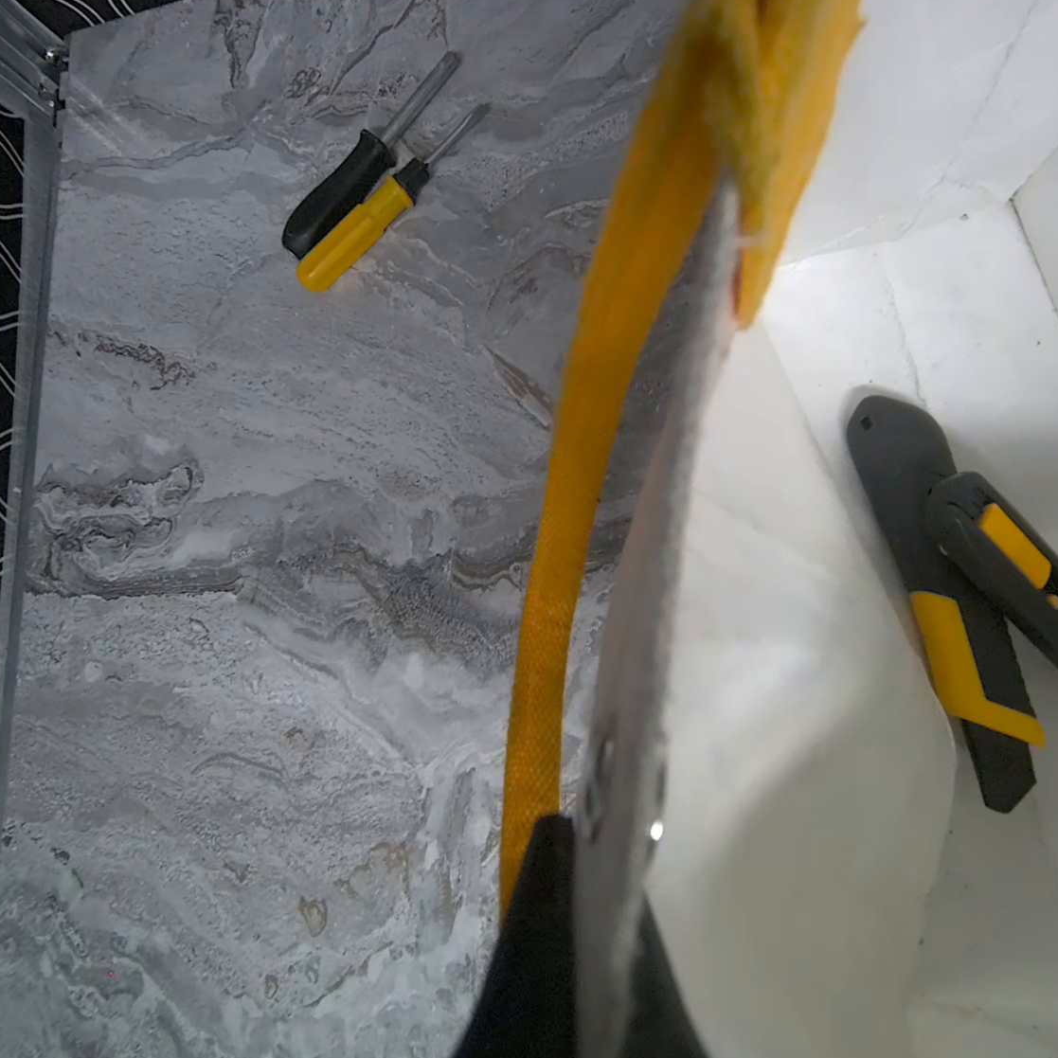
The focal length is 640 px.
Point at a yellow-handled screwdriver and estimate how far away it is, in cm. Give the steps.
Position in the image: (367, 221)
Edge pixels: (304, 285), (484, 105)
Apparent size = sqrt((484 - 304)^2 + (285 - 105)^2) = 255 px
Physical size: about 13.9 cm
Depth = focal length * physical size / apparent size = 640 * 13.9 / 255 = 34.9 cm
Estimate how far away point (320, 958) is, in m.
0.289
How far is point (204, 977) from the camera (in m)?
0.297
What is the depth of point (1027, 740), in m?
0.226
